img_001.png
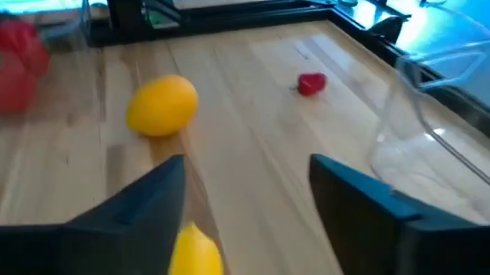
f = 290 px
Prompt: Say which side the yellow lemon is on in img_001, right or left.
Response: left

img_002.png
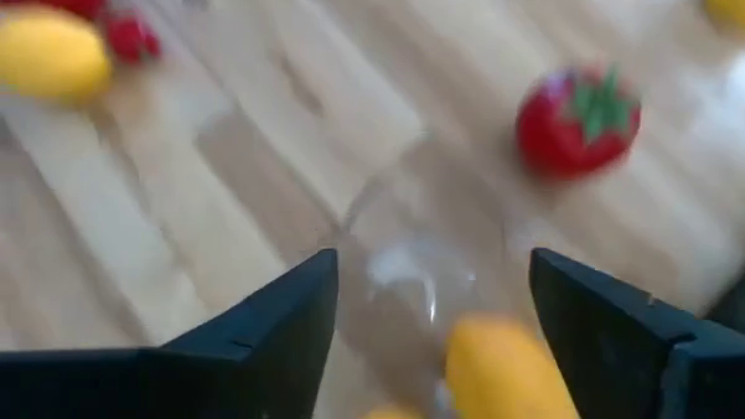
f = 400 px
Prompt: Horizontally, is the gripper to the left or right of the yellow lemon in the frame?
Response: right

